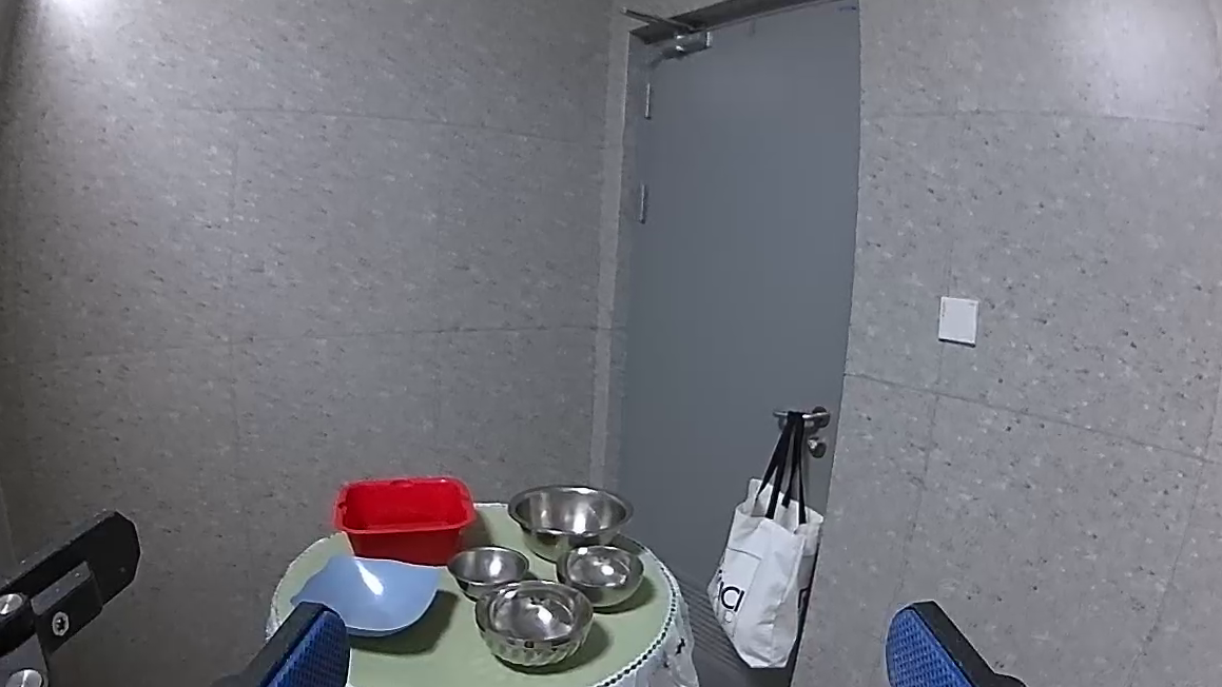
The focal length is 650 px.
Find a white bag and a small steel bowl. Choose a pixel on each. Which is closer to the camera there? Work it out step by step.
White bag: at (759, 589), depth ≈ 151.1 cm
Small steel bowl: at (530, 622), depth ≈ 76.6 cm
Comparison: 76.6 < 151.1
Answer: small steel bowl
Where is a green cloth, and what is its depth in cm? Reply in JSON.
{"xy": [437, 660], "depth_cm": 73.4}
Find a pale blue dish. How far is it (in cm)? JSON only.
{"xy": [372, 593], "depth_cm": 83.2}
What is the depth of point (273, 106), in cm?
135.7
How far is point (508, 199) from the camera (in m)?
1.835
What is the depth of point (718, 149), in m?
1.702
